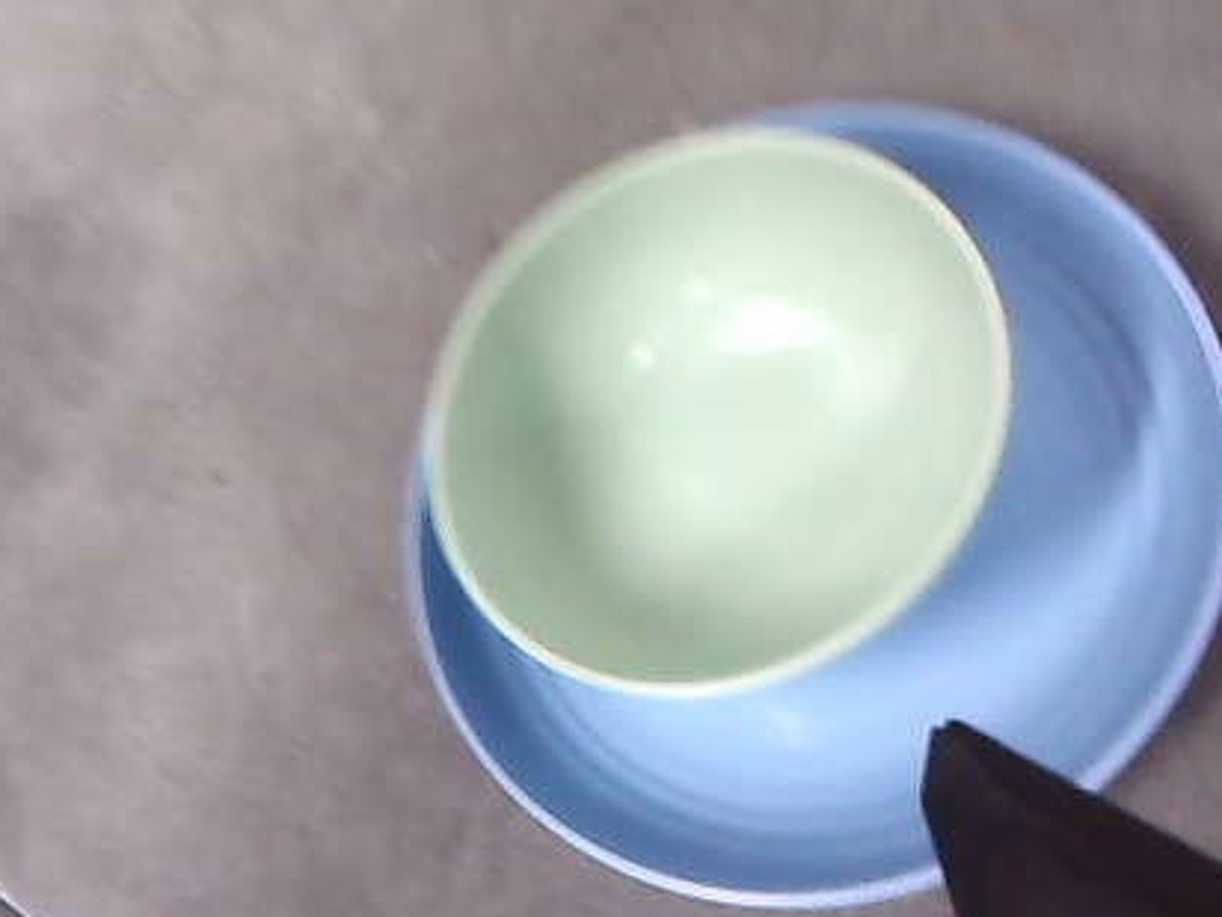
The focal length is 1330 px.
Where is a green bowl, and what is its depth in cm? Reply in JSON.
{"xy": [722, 390], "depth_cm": 36.4}
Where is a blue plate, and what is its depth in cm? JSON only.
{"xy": [1066, 627], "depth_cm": 30.4}
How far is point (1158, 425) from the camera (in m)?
0.304
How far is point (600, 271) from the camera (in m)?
0.357
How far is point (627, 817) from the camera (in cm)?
32.6
